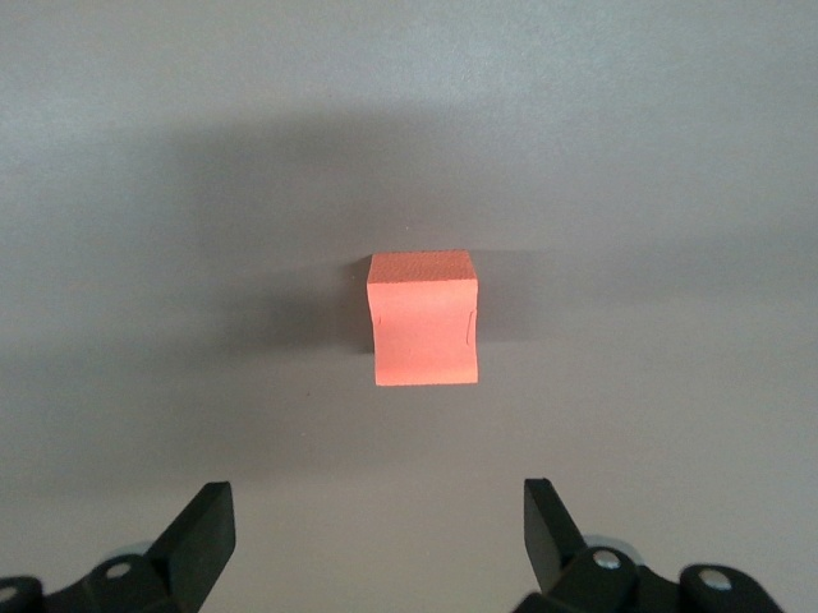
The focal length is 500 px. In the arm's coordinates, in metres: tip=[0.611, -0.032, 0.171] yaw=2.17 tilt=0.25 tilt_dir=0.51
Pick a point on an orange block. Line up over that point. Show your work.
Orange block: at (422, 293)
Where the gripper would land: (395, 335)
Offset right in the image ≈ 0.014 m
Offset up in the image ≈ 0.024 m
Image right, in the arm's axes = (cos(yaw), sin(yaw)) = (cos(2.17), sin(2.17)) = (-0.564, 0.826)
Image up, in the arm's axes = (-sin(yaw), cos(yaw)) = (-0.826, -0.564)
Move = offset right × image right + offset up × image up = 0.014 × (-0.564, 0.826) + 0.024 × (-0.826, -0.564) = (-0.028, -0.002) m
Target = tip + move = (0.611, -0.032) + (-0.028, -0.002) = (0.583, -0.034) m
Length of the move = √((-0.028)² + (-0.002)²) = 0.028 m
Already lined up (within 0.02 m)? 0.028 ≥ 0.02, so no
